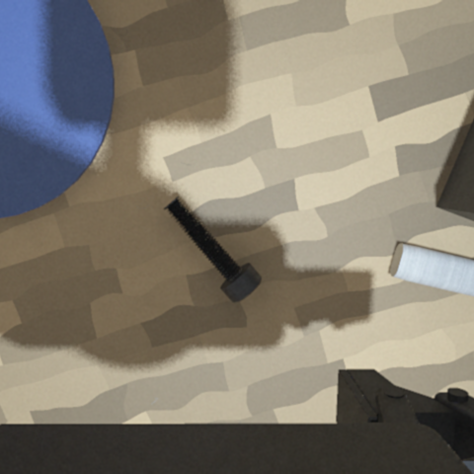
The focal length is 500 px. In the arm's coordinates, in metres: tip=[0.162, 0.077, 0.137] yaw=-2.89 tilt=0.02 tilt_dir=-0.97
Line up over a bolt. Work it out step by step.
Bolt: at (234, 275)
Spot straight below the gripper: (180, 322)
Error right in the image ≈ 0.021 m
Error up in the image ≈ 0.021 m
Image right, in the arm's axes = (cos(yaw), sin(yaw)) = (cos(-2.89), sin(-2.89)) = (-0.969, -0.249)
Image up, in the arm's axes = (-sin(yaw), cos(yaw)) = (0.249, -0.969)
Move = error right * image right + error up * image up = 0.021 * (-0.969, -0.249) + 0.021 * (0.249, -0.969) = (-0.015, -0.026) m
Target = tip + move = (0.162, 0.077) + (-0.015, -0.026) = (0.147, 0.051) m
Distance to move = sqrt((-0.015)^2 + (-0.026)^2) = 0.030 m
Lined up already (within 0.02 m)? 0.030 >= 0.02, so no
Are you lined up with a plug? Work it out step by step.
Plug: at (454, 274)
Spot straight below the gripper: (180, 322)
Error right in the image ≈ 0.107 m
Error up in the image ≈ 0.021 m
Image right, in the arm's axes = (cos(yaw), sin(yaw)) = (cos(-2.89), sin(-2.89)) = (-0.969, -0.249)
Image up, in the arm's axes = (-sin(yaw), cos(yaw)) = (0.249, -0.969)
Move = error right * image right + error up * image up = 0.107 * (-0.969, -0.249) + 0.021 * (0.249, -0.969) = (-0.098, -0.047) m
Target = tip + move = (0.162, 0.077) + (-0.098, -0.047) = (0.064, 0.030) m
Distance to move = sqrt((-0.098)^2 + (-0.047)^2) = 0.109 m
Lined up (within 0.02 m)? 0.109 >= 0.02, so no
